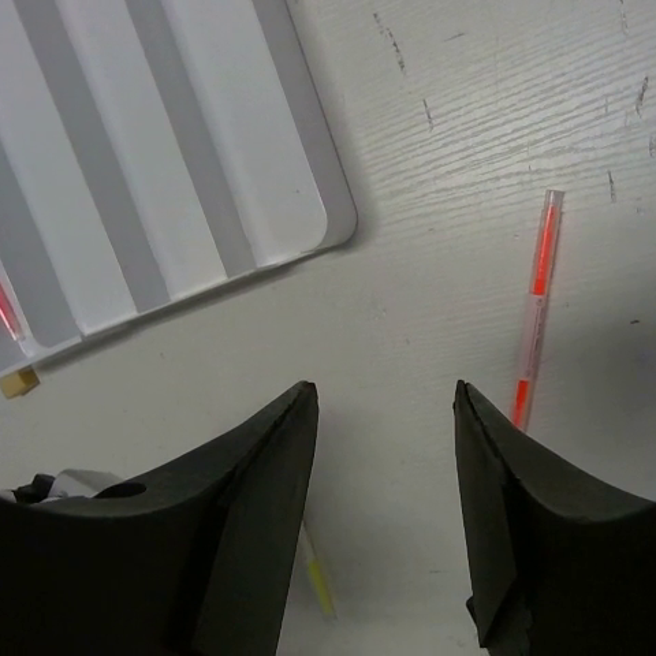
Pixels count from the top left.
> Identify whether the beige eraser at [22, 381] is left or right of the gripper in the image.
left
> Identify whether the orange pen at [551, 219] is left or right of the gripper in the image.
right
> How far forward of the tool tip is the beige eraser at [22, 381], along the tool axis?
171 millimeters
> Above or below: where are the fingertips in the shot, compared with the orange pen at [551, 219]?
below
